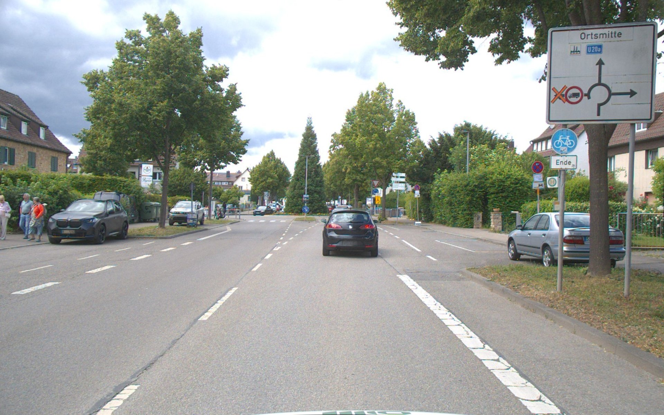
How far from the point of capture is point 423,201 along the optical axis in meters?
48.0

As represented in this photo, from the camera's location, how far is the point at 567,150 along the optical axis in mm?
52733

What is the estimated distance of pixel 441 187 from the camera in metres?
40.4

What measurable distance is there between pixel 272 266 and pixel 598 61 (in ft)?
28.5

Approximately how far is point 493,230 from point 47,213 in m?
22.4

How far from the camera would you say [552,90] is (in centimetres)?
927

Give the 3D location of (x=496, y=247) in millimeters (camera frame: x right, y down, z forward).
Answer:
(6119, 1584, 21425)

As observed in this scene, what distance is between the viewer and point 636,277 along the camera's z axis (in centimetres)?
1063

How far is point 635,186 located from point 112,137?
35846 millimetres

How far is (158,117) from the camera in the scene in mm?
27695

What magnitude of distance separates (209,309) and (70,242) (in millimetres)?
16838

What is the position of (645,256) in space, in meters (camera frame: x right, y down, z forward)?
(8.98, 1.46, 16.28)

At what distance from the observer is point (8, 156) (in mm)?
48684

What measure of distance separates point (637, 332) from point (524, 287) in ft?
11.3

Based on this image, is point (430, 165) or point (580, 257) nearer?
point (580, 257)

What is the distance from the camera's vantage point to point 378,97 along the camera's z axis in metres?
47.8

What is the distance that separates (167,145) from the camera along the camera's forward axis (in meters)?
29.8

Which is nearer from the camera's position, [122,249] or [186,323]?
[186,323]

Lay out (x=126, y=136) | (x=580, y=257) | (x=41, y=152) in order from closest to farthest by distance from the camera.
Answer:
(x=580, y=257) < (x=126, y=136) < (x=41, y=152)

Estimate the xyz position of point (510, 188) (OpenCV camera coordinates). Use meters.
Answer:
(10.91, -0.92, 35.19)

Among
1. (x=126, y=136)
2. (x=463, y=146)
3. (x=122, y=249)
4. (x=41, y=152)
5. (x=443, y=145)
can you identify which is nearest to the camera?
(x=122, y=249)

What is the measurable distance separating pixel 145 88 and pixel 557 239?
21.8 metres

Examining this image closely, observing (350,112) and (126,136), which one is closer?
(126,136)
